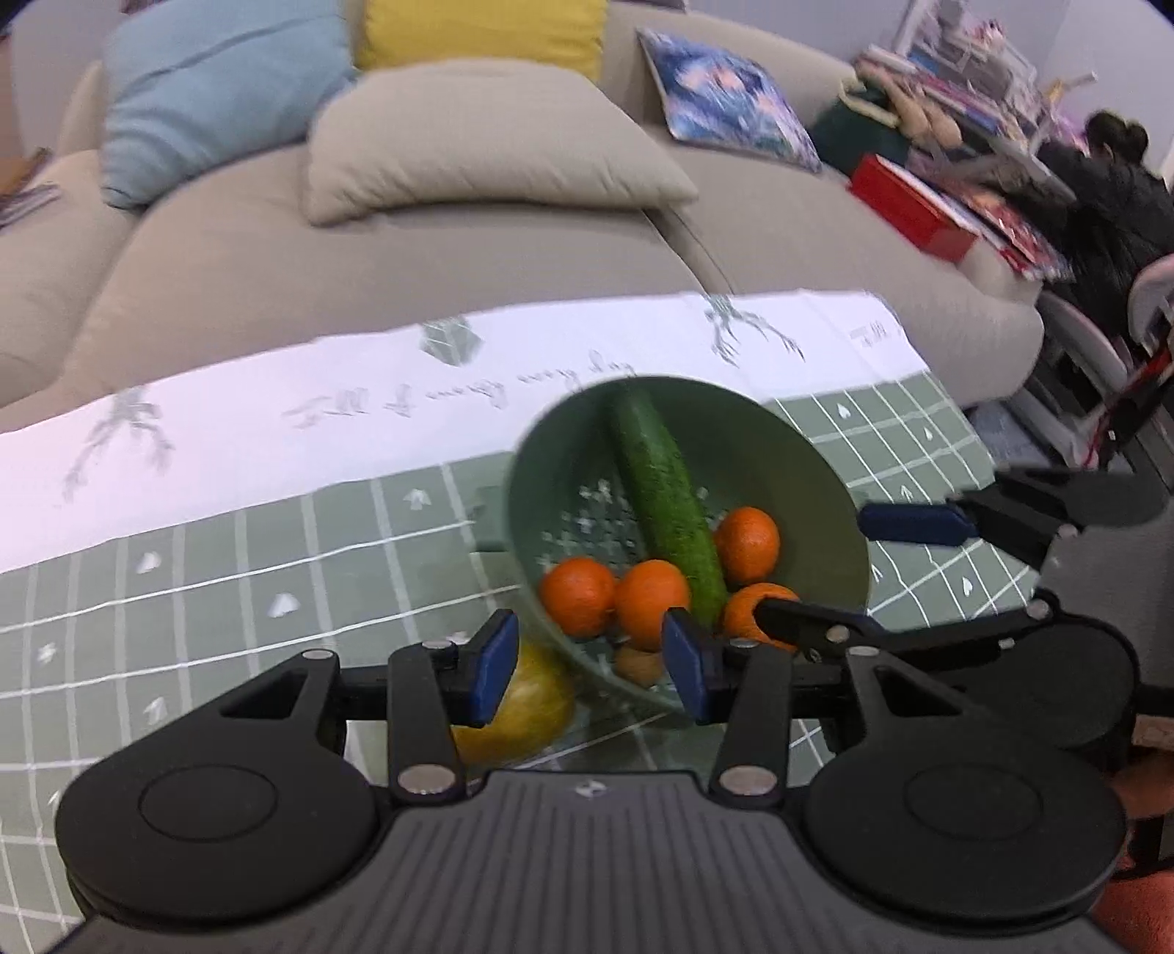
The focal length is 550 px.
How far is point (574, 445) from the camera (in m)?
0.321
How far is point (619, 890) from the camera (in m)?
0.043
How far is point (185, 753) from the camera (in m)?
0.053
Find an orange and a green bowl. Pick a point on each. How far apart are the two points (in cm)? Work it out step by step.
Orange: at (654, 588), depth ≈ 26.2 cm
Green bowl: at (743, 455), depth ≈ 34.6 cm
Gap across the image ≈ 9.9 cm
Depth gap = 34.6 - 26.2 = 8.4 cm
Total distance = √(gap across the image² + depth gap²) = √(9.9² + 8.4²) = 13.0 cm
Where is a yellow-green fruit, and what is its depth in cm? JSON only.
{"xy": [536, 710], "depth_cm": 22.1}
